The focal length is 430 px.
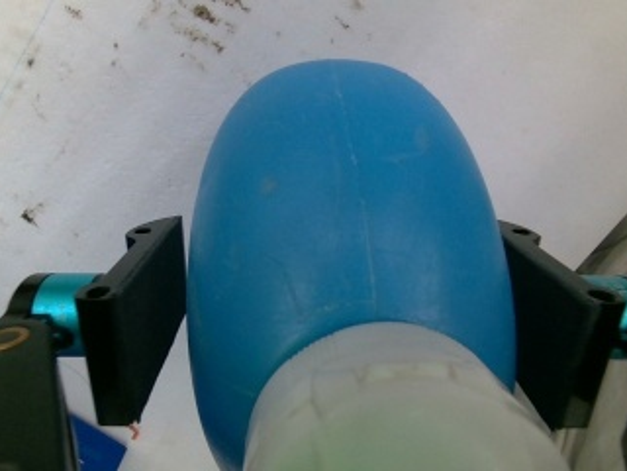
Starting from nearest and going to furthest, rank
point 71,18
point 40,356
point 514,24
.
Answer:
point 40,356
point 71,18
point 514,24

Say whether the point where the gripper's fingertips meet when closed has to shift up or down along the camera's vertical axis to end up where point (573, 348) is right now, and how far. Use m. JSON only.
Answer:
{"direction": "down", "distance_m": 0.018}

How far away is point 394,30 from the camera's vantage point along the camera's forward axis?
0.207 m

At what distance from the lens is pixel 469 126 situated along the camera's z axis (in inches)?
8.73

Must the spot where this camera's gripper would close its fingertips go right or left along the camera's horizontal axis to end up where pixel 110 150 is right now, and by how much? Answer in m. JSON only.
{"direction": "left", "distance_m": 0.105}

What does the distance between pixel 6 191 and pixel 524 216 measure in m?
0.271

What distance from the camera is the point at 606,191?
0.237 m

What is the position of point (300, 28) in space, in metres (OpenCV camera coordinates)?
(-0.006, -0.099, 0.202)

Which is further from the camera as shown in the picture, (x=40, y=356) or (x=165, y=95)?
(x=165, y=95)

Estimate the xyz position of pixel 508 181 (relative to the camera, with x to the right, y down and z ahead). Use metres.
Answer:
(0.102, -0.028, 0.230)

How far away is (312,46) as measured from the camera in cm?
20.5

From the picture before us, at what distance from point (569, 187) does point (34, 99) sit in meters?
0.277

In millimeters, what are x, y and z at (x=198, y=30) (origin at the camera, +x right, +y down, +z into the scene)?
(-55, -97, 198)

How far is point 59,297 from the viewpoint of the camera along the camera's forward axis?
0.077 metres

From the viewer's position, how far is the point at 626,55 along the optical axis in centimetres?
22.1

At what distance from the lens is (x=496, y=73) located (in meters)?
0.216

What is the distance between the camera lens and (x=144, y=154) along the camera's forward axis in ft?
0.685

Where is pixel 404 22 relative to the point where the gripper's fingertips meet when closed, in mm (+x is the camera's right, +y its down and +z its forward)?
(40, -104, 95)

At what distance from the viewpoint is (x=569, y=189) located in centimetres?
23.4

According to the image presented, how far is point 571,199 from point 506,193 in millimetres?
36

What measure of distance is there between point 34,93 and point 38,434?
204 mm

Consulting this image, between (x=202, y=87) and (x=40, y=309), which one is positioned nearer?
(x=40, y=309)

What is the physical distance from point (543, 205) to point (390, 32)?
12.2 centimetres

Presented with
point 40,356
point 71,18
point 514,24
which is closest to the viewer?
point 40,356

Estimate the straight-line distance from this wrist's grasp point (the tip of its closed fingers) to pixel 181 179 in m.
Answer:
0.127

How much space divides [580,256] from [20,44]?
30.9cm

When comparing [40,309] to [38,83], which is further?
[38,83]
